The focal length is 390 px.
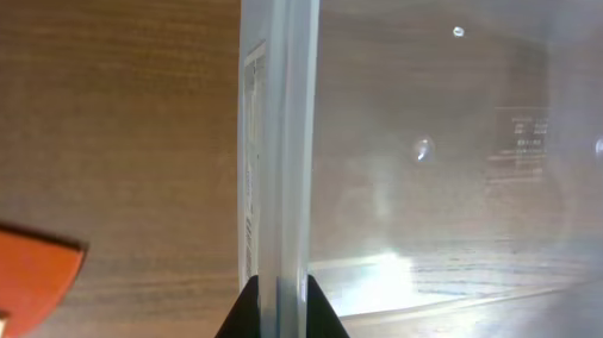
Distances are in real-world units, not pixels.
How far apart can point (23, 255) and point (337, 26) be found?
264mm

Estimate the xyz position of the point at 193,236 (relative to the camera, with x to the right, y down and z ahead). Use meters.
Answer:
(-0.077, 0.048, 0.275)

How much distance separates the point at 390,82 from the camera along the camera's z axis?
279 millimetres

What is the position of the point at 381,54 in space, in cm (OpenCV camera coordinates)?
(5.7, -8.2, 27.4)

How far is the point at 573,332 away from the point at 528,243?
3.88 inches

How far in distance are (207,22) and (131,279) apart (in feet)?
0.61

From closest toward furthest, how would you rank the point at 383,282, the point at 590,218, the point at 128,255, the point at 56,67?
1. the point at 56,67
2. the point at 128,255
3. the point at 383,282
4. the point at 590,218

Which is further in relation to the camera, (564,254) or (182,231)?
(564,254)

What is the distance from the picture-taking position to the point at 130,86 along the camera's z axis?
0.826 feet

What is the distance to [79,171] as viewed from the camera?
25.5cm

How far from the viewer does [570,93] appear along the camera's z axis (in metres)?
0.31

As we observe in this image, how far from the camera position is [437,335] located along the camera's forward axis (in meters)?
0.32

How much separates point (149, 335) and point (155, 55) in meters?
0.20

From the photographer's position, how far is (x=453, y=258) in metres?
0.31

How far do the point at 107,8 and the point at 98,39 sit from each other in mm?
21

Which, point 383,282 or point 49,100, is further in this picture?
point 383,282

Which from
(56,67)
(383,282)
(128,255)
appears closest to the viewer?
(56,67)

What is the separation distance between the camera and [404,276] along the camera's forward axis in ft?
1.01

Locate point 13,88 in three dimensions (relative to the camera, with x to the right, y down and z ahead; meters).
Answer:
(-0.186, -0.052, 0.240)

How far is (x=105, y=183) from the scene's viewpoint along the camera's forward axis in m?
0.26

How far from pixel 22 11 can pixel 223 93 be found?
13.6cm

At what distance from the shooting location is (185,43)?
253 millimetres

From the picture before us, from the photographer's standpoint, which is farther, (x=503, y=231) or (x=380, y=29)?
(x=503, y=231)
